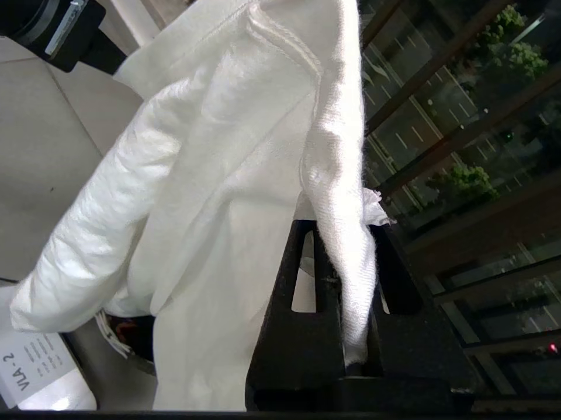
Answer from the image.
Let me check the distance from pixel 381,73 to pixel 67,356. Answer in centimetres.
roughly 73.8 centimetres
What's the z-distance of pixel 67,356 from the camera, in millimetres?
roughly 595 millimetres
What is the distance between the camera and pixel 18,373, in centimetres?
roughly 55.5 centimetres
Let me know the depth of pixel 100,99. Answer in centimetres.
roughly 114.1 centimetres
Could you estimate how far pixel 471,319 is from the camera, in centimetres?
roughly 75.9 centimetres
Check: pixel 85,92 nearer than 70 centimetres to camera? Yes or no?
no
